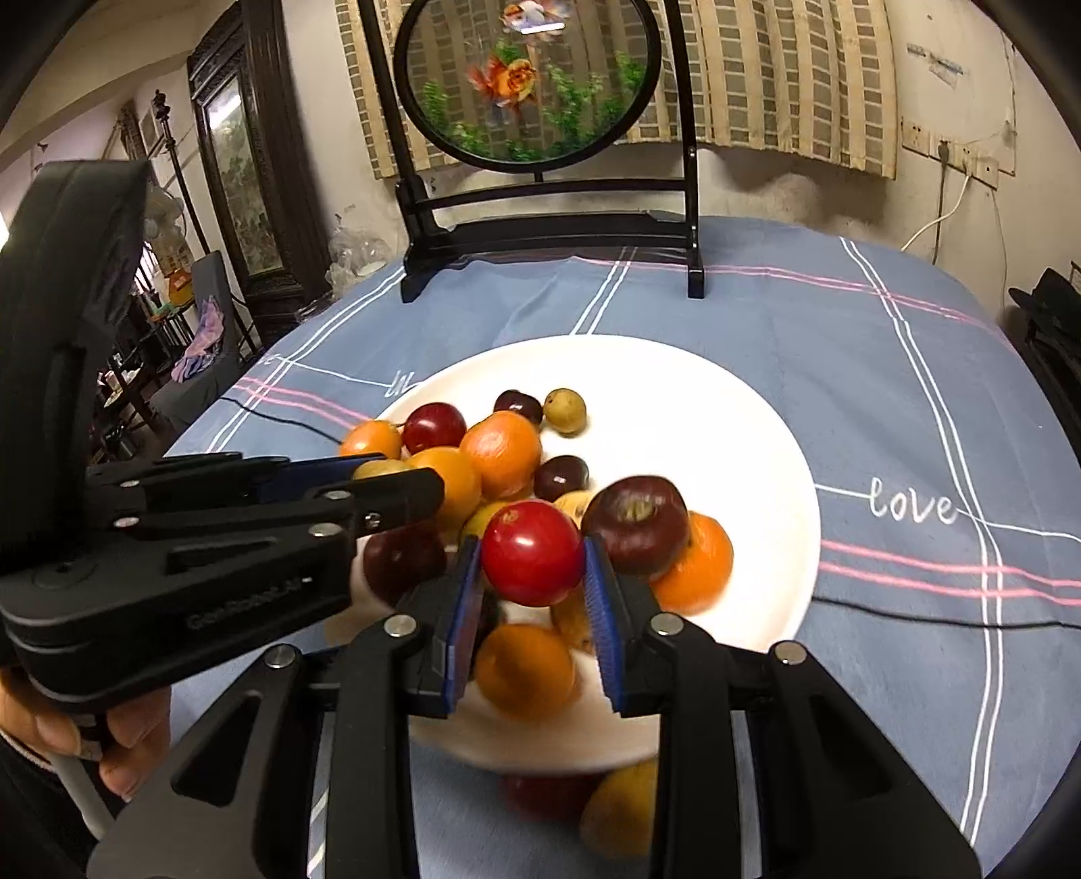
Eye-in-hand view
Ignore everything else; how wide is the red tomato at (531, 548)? Roughly 0.028 metres.
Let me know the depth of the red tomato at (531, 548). Roughly 0.105 metres.
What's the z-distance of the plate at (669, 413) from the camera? Roughly 0.243 metres.
